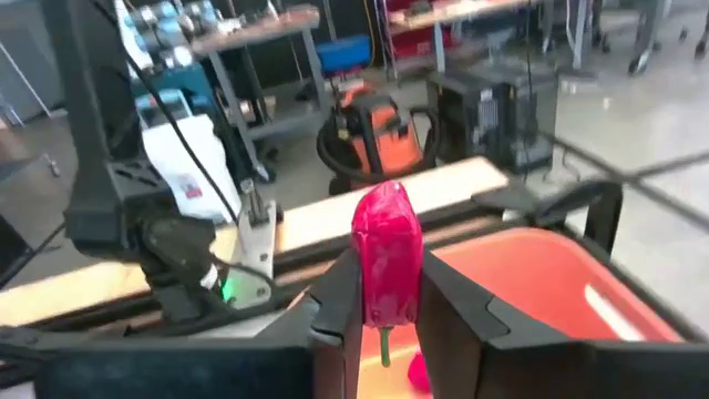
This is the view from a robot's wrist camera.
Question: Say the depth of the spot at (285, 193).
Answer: 7.8 ft

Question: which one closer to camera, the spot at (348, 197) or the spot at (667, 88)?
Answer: The spot at (348, 197)

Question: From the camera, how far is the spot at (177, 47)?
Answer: 6.7 ft

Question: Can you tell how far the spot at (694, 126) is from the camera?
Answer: 6.5 ft

